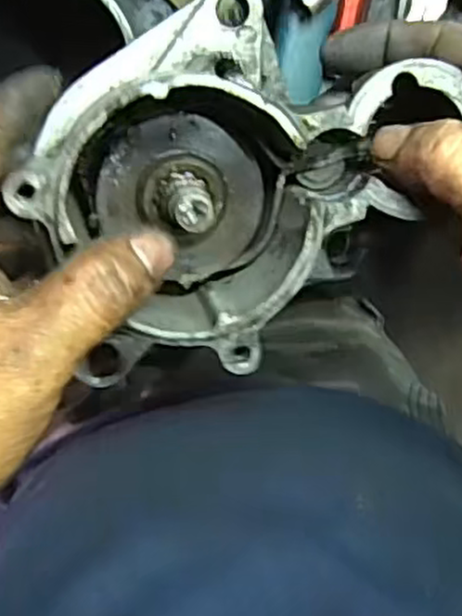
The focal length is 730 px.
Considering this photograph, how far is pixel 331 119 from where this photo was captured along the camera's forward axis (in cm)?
23.2

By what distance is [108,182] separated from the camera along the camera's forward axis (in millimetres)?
253

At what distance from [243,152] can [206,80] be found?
0.150 ft

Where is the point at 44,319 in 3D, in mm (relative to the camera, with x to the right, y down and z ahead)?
(-53, 2, 209)

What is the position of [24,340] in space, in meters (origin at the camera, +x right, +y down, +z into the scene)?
(-0.057, 0.008, 0.207)

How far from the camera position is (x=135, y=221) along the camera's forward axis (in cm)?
25.9

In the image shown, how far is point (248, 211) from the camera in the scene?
0.266 metres

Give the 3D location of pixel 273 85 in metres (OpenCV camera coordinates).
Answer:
(0.017, -0.089, 0.279)

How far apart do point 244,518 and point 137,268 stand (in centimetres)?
8.7

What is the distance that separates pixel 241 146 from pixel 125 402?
0.274 m

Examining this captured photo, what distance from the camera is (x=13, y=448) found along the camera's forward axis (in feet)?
0.700

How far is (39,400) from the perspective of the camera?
0.211 metres

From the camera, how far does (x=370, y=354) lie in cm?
54.8

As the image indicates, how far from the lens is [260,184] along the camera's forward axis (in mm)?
264

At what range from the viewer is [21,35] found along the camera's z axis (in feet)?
1.425

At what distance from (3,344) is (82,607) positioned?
0.086 m
